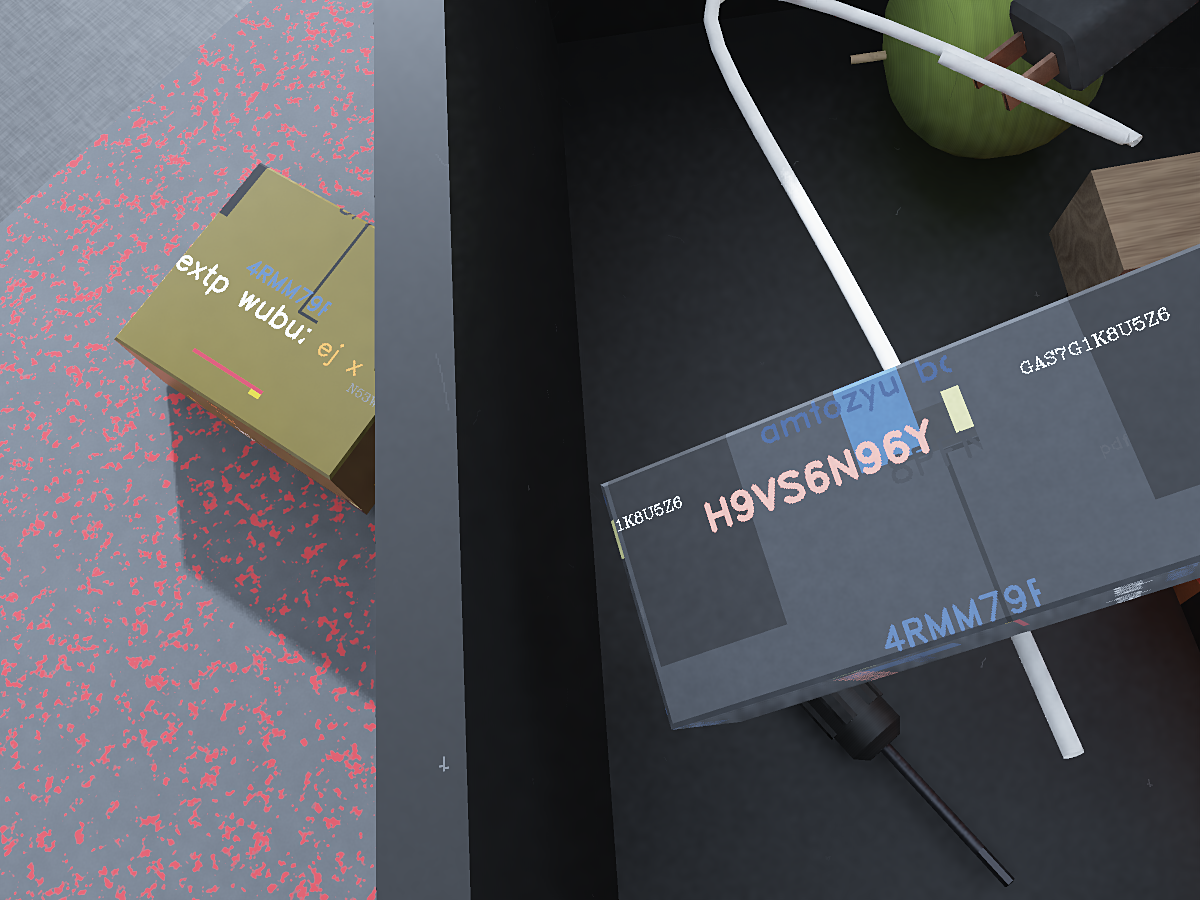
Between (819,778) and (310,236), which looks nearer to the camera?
(819,778)

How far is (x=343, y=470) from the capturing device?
1.078 feet

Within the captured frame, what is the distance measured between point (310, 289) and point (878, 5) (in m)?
0.209

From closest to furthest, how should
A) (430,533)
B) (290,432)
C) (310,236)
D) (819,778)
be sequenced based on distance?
1. (430,533)
2. (819,778)
3. (290,432)
4. (310,236)

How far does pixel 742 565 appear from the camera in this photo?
0.186 meters

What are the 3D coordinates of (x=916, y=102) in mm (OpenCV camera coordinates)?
(90, -99, 335)

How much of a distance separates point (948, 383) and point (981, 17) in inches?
6.99

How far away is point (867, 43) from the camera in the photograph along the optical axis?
1.274 feet

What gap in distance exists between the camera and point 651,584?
19.1 centimetres

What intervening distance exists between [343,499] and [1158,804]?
9.36 inches

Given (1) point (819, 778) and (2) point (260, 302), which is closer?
(1) point (819, 778)

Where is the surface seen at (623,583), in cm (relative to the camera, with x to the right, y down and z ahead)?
(0.7, 3.8, 33.5)

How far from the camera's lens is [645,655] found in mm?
327

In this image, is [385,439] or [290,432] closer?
[385,439]

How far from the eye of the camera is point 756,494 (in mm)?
187

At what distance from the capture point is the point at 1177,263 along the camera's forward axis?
16.7cm

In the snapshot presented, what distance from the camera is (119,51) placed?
4.535ft

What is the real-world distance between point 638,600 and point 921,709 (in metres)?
0.151

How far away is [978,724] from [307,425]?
19.9cm

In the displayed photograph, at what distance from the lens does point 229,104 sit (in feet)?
1.369

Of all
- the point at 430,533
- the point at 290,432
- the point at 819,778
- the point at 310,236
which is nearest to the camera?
the point at 430,533

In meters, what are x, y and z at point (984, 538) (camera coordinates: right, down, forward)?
(0.056, 0.013, 0.172)

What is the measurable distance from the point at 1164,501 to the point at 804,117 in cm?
24.7
